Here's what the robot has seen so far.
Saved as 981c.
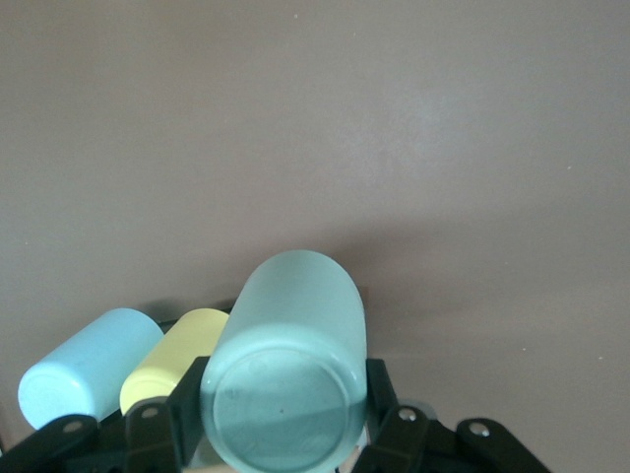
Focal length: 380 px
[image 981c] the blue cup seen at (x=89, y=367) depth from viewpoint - 26.2 centimeters.
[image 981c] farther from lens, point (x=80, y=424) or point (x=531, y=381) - Point (x=531, y=381).
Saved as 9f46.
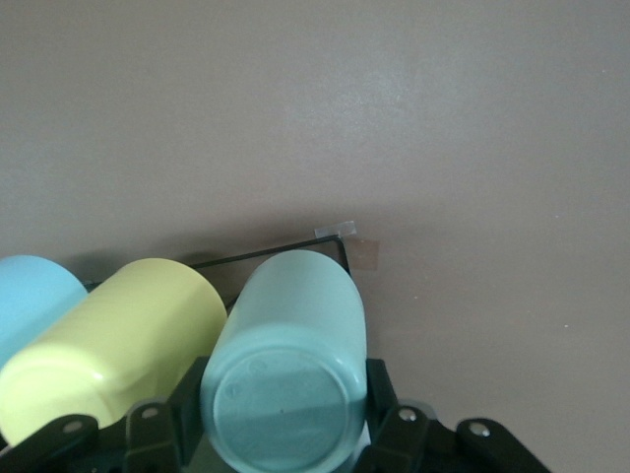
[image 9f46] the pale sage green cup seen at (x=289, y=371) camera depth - 12.0 centimeters.
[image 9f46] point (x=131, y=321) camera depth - 16.5 centimeters.
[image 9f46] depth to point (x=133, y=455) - 9.0 centimeters.
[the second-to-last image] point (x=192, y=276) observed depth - 40.3 centimeters.
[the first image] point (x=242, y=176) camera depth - 38.1 centimeters.
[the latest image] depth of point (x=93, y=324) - 15.7 centimeters.
